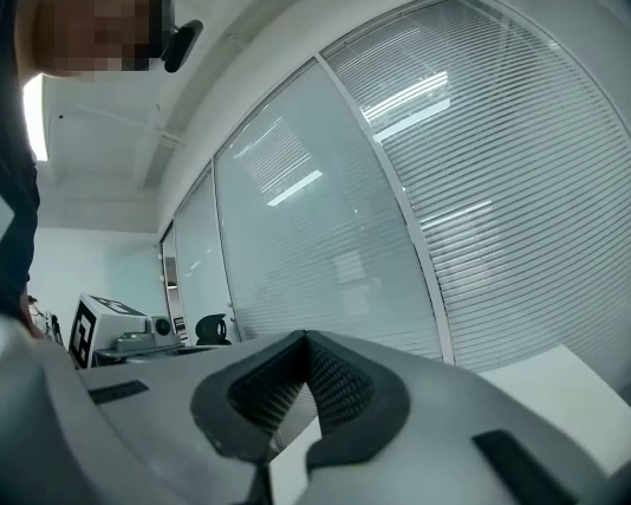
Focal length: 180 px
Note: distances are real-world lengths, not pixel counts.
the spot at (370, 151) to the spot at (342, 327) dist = 651 millimetres
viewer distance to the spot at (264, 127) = 871 millimetres
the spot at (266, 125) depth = 858 millimetres
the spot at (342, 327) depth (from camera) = 656 millimetres
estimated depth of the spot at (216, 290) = 1136 millimetres
